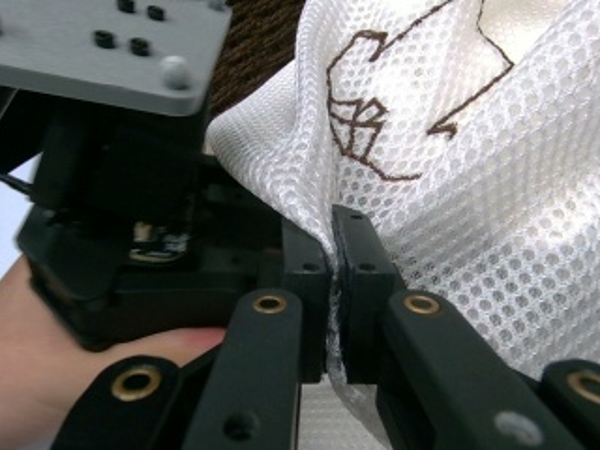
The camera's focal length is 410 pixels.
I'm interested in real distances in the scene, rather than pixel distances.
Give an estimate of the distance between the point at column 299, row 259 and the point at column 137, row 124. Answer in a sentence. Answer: The vector from the point at column 299, row 259 to the point at column 137, row 124 has a length of 0.046 m.
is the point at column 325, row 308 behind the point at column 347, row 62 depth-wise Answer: No.
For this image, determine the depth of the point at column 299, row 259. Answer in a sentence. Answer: From the lens, the point at column 299, row 259 is about 0.084 m away.
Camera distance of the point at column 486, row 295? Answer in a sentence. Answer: The distance between the lens and the point at column 486, row 295 is 0.115 m.
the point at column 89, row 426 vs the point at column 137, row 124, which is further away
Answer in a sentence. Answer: Of the pair the point at column 89, row 426 and the point at column 137, row 124, the one farther out is the point at column 137, row 124.
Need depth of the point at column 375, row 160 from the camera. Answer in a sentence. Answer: The camera sees the point at column 375, row 160 at a depth of 0.135 m.
